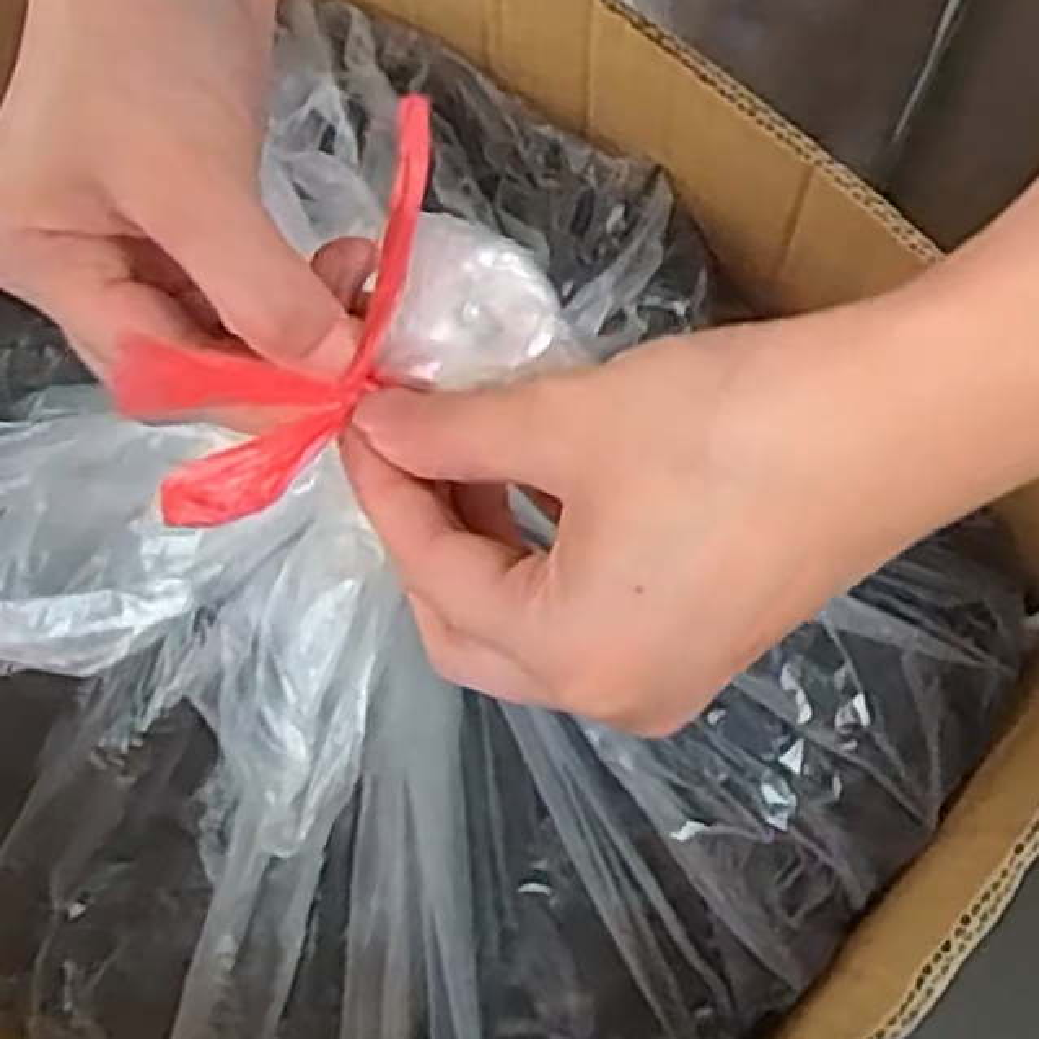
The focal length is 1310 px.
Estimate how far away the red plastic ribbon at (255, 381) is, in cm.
26.3
